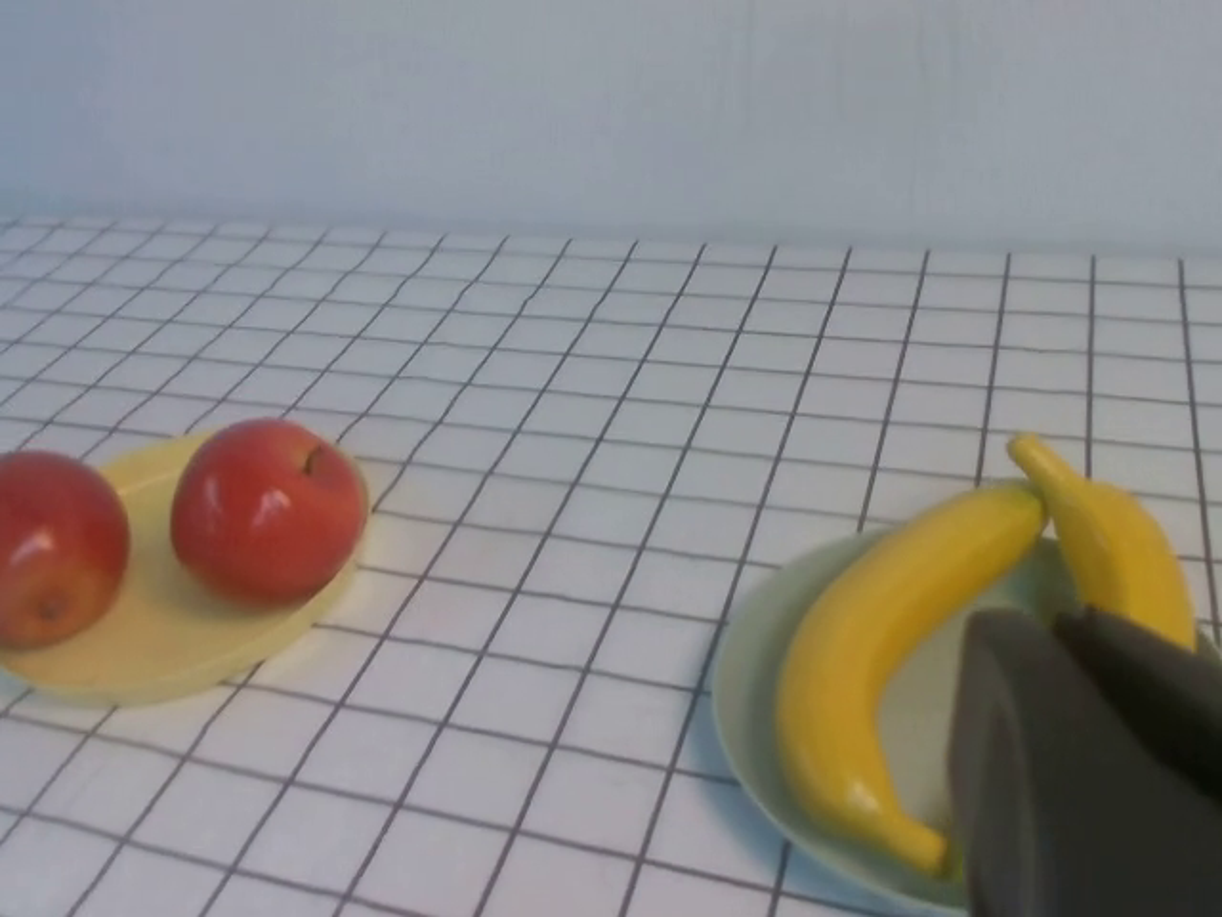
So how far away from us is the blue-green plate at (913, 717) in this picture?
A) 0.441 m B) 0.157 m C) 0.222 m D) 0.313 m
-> A
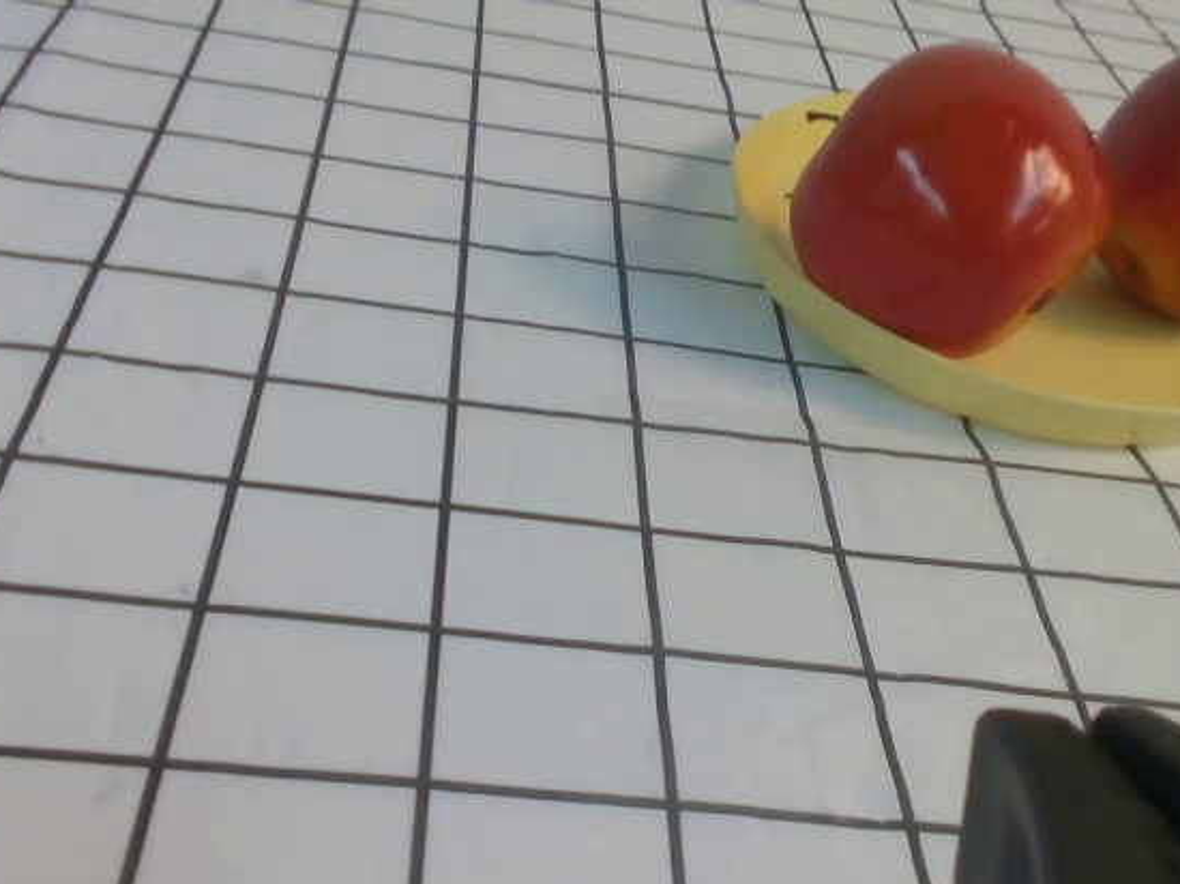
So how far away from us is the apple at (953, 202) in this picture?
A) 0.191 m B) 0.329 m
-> B
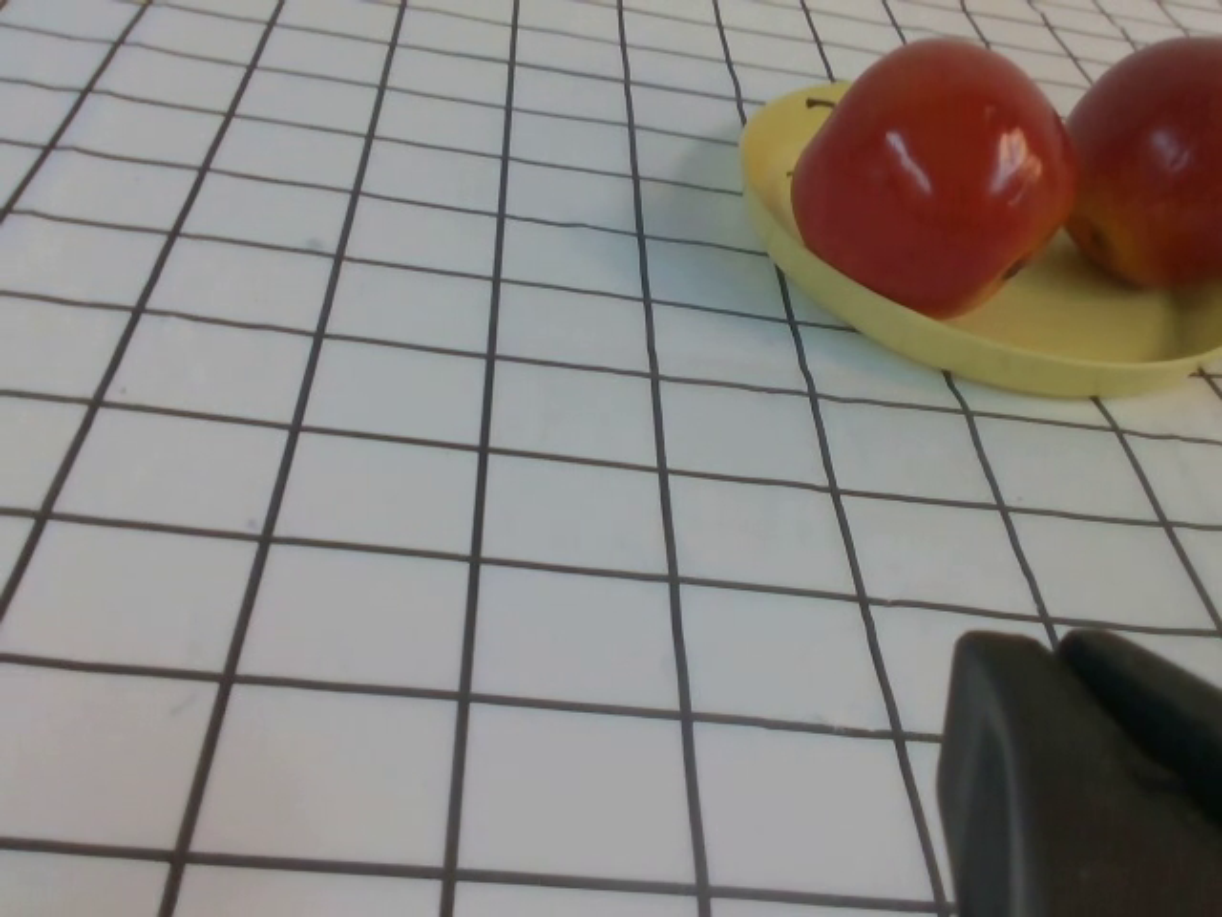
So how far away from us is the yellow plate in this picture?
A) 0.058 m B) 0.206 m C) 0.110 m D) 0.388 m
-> D
